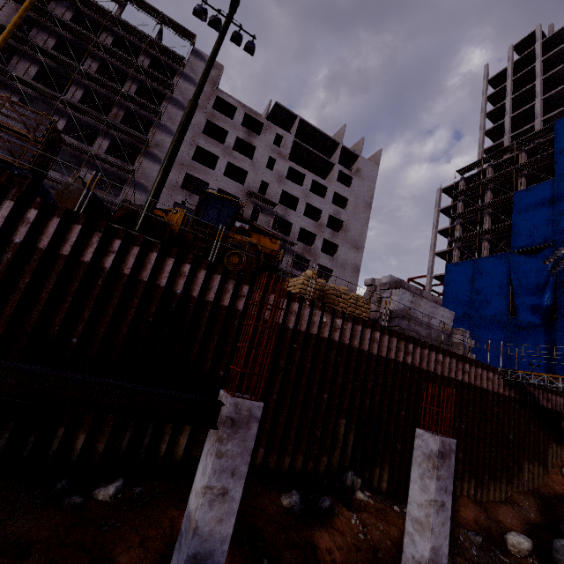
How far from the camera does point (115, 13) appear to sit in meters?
30.6

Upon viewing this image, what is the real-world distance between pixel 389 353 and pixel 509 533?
7605 millimetres

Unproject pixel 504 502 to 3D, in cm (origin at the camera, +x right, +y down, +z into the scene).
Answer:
(1055, 1047, 1338)

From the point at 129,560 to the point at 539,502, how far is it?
1857 cm

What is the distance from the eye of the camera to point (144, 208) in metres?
9.14

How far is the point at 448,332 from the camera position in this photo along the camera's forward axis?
14.8 metres

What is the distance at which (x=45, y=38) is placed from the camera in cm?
2891

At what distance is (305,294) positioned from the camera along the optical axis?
11.8m

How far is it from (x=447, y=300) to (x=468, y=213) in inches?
536

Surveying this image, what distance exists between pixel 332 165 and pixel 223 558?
46.8 meters

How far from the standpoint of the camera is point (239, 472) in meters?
4.35

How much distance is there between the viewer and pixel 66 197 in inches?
439

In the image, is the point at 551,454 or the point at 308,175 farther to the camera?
the point at 308,175

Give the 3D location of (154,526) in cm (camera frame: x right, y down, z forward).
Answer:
(-265, 509, 587)

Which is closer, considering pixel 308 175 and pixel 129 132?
pixel 129 132

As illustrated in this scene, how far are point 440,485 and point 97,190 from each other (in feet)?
115

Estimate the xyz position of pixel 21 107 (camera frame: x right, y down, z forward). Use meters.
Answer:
(-7.60, -5.08, 8.23)

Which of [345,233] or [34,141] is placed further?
[345,233]

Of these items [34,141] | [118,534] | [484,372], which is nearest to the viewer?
[118,534]

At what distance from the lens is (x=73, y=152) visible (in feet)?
93.8

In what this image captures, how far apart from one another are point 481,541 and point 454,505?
1.85 metres

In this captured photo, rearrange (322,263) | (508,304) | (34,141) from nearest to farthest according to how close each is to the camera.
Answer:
(34,141), (508,304), (322,263)

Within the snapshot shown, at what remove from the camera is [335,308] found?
36.6ft
